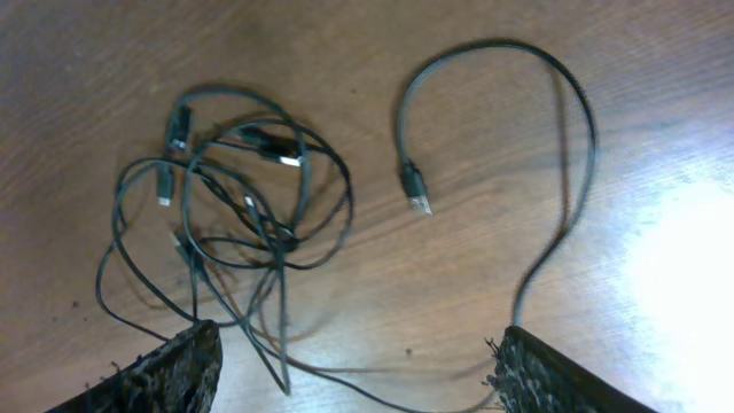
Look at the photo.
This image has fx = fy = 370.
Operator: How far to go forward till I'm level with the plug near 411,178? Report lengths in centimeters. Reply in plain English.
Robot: About 15.6 cm along the axis.
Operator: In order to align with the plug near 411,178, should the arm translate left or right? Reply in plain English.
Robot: Right, I think.
